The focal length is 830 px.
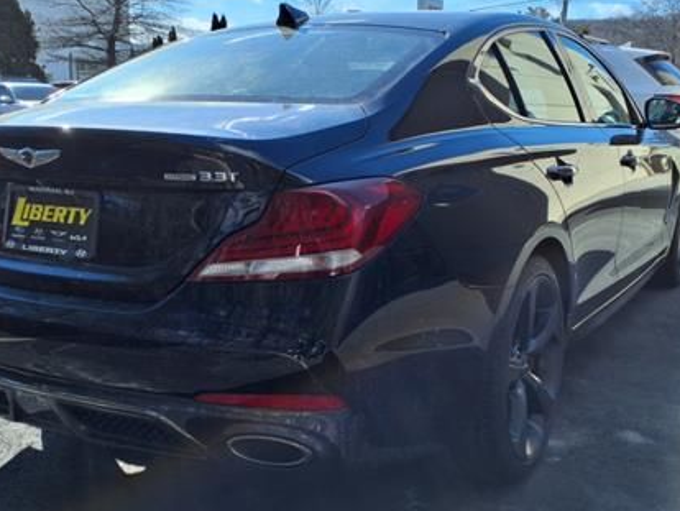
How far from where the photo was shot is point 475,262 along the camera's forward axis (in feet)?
8.27

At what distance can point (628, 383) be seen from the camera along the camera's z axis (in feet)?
13.4

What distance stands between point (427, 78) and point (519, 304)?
31.8 inches

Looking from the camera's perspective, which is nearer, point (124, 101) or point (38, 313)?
point (38, 313)

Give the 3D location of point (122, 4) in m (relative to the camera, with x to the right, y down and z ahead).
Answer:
(-8.77, -10.13, 33.17)

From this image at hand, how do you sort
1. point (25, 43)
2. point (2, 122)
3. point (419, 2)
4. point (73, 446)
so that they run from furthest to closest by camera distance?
point (25, 43) > point (419, 2) > point (73, 446) > point (2, 122)

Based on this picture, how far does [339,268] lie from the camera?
2.07 m

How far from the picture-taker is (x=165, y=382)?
2.13 meters

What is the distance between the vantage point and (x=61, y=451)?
3.25m

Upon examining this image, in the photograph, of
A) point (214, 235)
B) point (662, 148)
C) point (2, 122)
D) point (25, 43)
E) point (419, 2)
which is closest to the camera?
point (214, 235)

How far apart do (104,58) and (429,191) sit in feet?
118

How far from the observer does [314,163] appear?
7.03 feet

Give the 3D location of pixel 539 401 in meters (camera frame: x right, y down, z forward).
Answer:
(0.75, 0.55, 3.19)

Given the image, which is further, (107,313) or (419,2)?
(419,2)

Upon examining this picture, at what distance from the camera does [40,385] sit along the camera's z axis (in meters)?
2.31

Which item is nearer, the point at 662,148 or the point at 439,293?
the point at 439,293

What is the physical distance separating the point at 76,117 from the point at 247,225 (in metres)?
0.77

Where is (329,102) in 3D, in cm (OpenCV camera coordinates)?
(-3, -47, 256)

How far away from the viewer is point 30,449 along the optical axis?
326cm

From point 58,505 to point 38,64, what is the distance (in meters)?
42.9

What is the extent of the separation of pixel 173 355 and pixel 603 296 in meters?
2.49

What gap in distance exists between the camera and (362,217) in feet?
6.94

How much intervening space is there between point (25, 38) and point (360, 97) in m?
41.1
